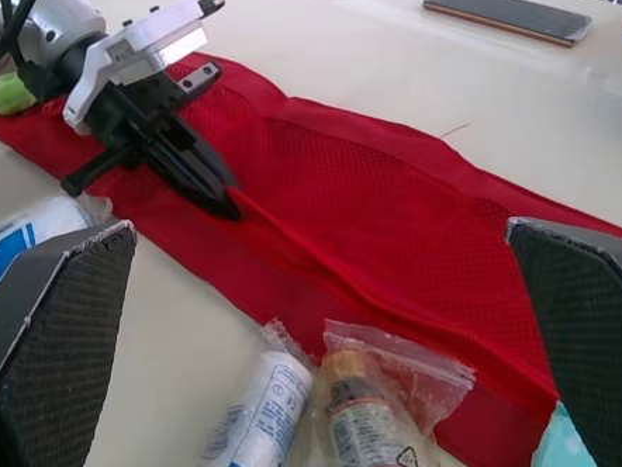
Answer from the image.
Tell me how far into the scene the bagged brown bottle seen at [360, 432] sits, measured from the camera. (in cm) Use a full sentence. In this image, the depth of the bagged brown bottle seen at [360, 432] is roughly 22 centimetres.
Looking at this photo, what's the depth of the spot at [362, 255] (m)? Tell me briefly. The spot at [362, 255] is at a depth of 0.31 metres.
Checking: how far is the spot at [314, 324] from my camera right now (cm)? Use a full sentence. The distance between the lens and the spot at [314, 324] is 28 centimetres.
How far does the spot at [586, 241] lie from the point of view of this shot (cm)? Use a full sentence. Looking through the camera, the spot at [586, 241] is about 8 centimetres away.
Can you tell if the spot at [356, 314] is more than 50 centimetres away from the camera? nope
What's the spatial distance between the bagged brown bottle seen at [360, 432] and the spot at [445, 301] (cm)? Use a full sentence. The 3D distance between the bagged brown bottle seen at [360, 432] and the spot at [445, 301] comes to 9 centimetres.
